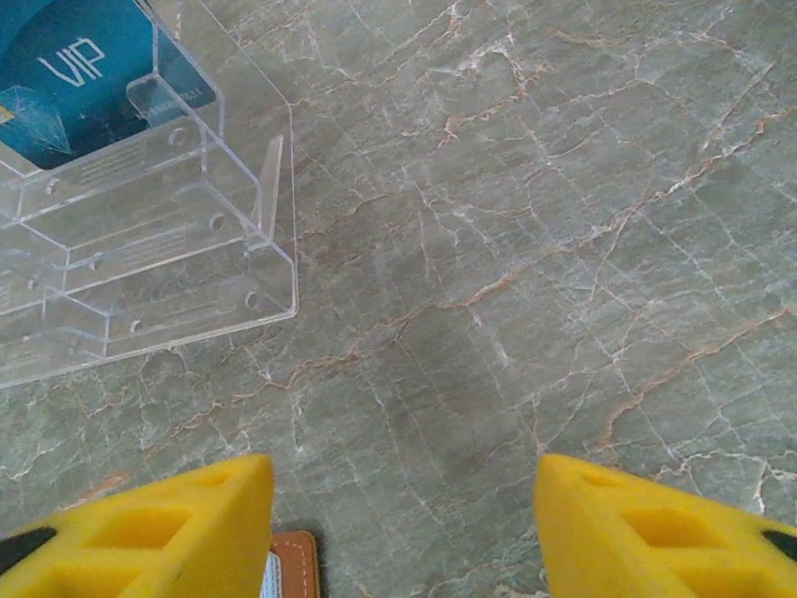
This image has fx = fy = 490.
What translation of the gripper, in its own frame, lands the fingertips on the blue card?
104 mm to the left, 74 mm up, 101 mm forward
